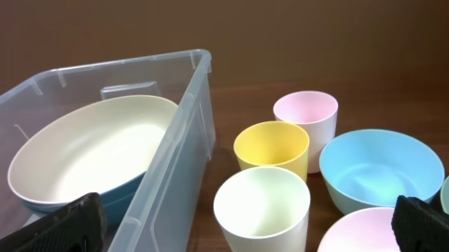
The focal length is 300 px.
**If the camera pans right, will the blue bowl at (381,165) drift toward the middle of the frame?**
yes

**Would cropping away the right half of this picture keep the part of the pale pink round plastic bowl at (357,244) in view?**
no

